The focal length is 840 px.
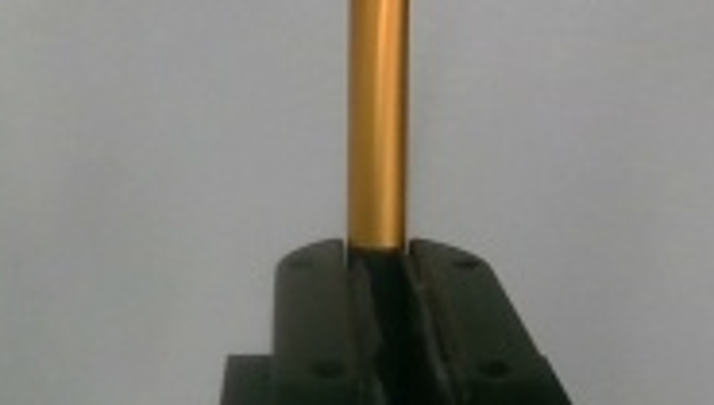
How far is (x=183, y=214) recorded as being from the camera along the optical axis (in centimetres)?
17.5

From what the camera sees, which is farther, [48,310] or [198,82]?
[198,82]

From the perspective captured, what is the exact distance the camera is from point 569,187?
20.4 cm

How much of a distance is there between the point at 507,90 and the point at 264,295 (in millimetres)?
83

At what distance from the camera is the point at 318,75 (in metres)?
0.200

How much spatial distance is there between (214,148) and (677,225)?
11.3 cm

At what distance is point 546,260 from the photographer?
0.194 m

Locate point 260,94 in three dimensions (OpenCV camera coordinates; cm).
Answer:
(-2.3, -2.5, 19.3)

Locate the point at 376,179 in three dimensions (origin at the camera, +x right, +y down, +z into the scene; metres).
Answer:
(0.002, -0.002, 0.094)

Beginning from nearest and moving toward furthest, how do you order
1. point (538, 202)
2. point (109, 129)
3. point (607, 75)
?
point (109, 129)
point (538, 202)
point (607, 75)

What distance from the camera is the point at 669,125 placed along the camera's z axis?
0.725 ft

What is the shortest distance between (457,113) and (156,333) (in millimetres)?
90

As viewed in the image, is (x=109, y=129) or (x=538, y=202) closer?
(x=109, y=129)

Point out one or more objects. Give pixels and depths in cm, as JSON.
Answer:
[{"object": "makeup brush", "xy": [376, 86], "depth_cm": 9.3}]

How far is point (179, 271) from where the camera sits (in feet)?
0.557

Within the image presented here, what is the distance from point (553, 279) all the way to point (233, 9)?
0.098 m

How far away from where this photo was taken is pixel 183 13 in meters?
0.198

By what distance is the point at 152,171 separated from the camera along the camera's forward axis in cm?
17.8
